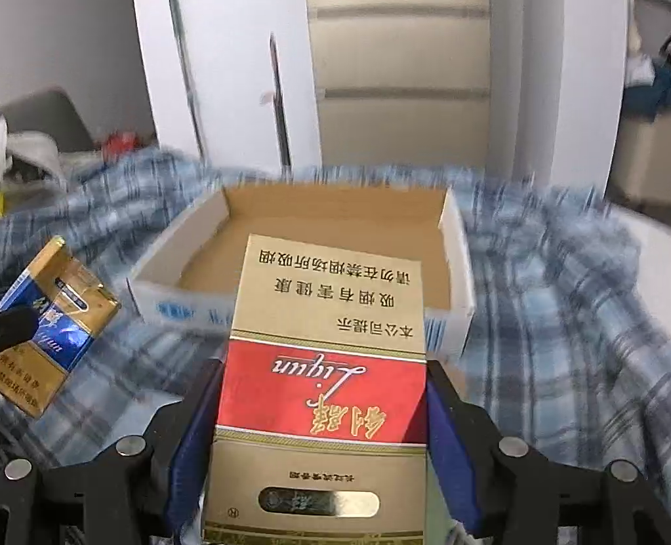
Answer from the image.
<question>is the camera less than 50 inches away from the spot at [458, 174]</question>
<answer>Yes.</answer>
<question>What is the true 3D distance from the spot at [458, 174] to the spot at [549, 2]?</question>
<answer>~41.4 inches.</answer>
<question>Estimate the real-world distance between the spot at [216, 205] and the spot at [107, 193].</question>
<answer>~7.5 inches.</answer>
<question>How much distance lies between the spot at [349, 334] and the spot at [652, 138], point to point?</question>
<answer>~58.8 inches.</answer>
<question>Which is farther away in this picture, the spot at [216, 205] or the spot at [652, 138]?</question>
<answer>The spot at [652, 138].</answer>
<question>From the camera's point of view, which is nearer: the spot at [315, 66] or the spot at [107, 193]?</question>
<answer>The spot at [107, 193].</answer>
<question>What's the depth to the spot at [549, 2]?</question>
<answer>~38.4 inches.</answer>
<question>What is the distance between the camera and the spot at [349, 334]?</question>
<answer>~4.2 inches.</answer>
